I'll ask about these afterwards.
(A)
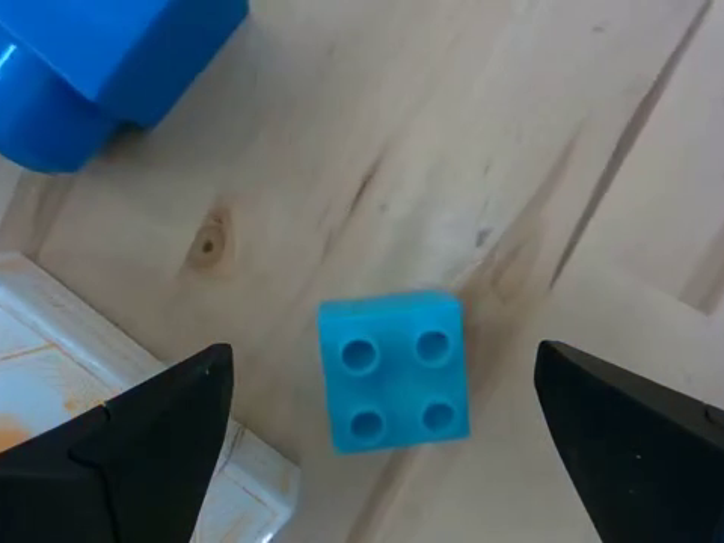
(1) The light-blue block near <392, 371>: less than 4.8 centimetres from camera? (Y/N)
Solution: N
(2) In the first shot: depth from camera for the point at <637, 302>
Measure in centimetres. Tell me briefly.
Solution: Maybe 13.2 centimetres.
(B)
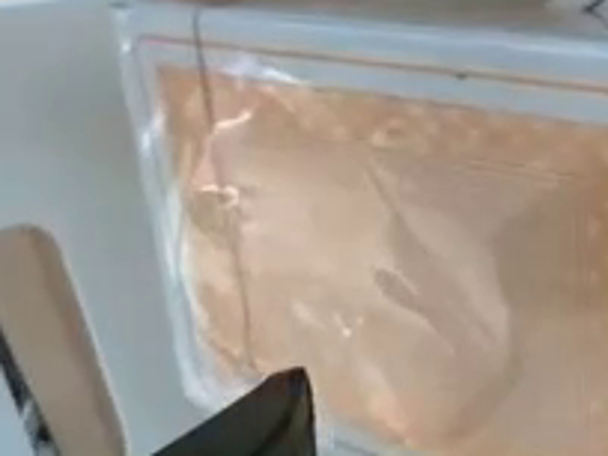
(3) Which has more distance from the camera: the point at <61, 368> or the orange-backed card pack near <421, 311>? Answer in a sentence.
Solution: The point at <61, 368>, it's more distant.
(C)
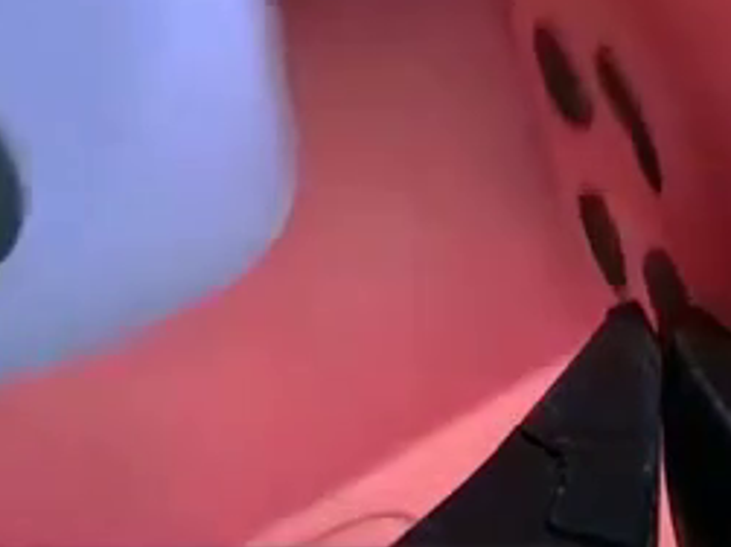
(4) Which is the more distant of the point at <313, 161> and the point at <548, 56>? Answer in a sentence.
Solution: The point at <313, 161> is the more distant one.
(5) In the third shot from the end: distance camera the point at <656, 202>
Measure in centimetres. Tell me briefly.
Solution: 12.9 centimetres, roughly.
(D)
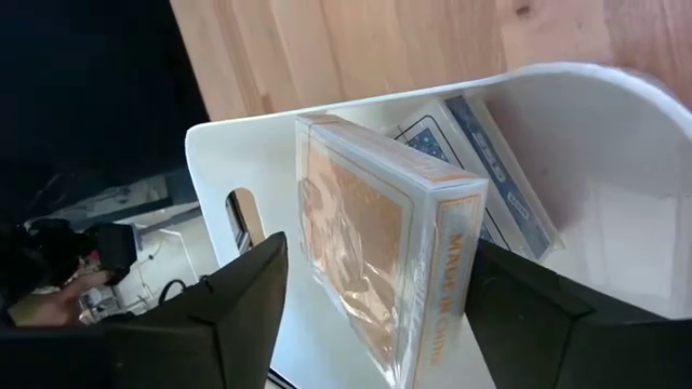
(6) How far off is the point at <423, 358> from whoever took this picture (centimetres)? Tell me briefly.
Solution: Roughly 9.4 centimetres.
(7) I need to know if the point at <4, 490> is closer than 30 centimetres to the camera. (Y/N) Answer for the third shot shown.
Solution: Y
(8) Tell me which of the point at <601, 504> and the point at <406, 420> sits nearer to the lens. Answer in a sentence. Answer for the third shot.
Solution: That's the point at <601, 504>.
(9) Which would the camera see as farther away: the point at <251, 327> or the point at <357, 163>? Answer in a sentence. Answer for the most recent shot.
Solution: My answer is the point at <357, 163>.
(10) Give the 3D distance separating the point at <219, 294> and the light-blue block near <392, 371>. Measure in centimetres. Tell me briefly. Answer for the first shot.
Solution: Around 4.8 centimetres.
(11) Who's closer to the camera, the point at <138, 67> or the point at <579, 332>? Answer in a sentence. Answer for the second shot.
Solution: The point at <579, 332> is closer to the camera.
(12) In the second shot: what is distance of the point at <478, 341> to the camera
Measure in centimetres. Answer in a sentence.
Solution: I'd say 11.4 centimetres.
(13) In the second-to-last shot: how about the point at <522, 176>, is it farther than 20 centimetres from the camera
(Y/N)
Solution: N
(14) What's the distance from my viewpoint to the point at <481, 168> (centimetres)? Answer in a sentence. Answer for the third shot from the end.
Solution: The depth is 10.6 centimetres.
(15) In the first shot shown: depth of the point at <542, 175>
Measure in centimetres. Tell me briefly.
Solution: 12.6 centimetres or so.
